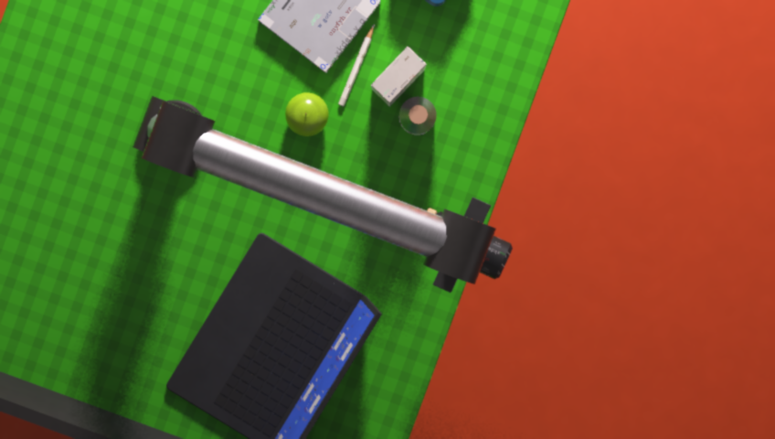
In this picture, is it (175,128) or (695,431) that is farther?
(695,431)

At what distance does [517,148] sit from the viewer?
4144mm

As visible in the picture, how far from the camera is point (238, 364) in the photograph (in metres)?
3.350

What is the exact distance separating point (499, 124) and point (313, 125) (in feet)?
1.043

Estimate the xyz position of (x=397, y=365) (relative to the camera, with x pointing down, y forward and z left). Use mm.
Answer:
(247, 3361, -16)

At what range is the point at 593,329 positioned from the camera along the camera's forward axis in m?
4.152

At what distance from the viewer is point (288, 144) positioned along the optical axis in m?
3.353

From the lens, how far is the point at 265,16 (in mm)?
3324

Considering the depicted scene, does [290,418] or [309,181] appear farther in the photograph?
[290,418]

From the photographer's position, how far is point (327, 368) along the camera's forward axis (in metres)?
3.272

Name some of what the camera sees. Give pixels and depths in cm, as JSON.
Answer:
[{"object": "pencil", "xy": [355, 68], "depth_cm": 334.1}]

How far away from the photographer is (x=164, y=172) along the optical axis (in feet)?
11.007

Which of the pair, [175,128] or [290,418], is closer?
[175,128]

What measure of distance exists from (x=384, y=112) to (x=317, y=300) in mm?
337

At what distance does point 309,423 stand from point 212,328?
0.287 m

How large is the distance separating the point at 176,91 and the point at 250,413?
557 mm

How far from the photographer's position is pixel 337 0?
10.903ft

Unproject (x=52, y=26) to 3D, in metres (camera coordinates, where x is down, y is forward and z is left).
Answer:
(-0.324, 3.350, 0.565)
